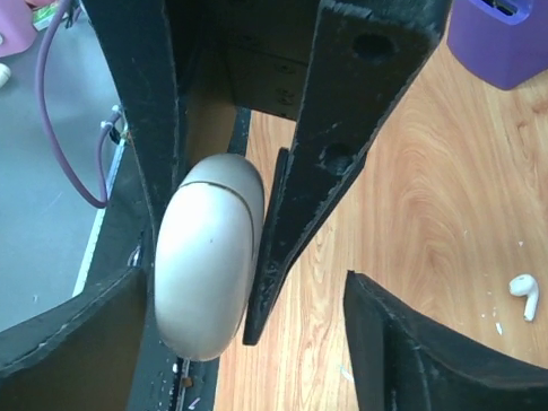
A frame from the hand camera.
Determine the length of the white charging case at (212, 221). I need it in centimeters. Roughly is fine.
About 5 centimeters
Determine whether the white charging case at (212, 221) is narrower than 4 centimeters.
Yes
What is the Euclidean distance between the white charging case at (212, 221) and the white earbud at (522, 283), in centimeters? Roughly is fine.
About 30 centimeters
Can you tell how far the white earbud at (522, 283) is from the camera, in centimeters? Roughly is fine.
About 34 centimeters
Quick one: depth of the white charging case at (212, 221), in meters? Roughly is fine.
About 0.11 meters
